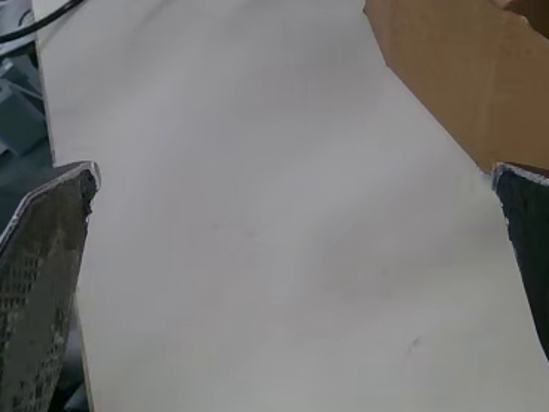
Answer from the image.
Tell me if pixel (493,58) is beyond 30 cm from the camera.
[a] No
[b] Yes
a
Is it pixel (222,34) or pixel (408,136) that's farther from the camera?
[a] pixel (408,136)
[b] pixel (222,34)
b
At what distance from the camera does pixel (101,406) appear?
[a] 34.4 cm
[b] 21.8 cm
b
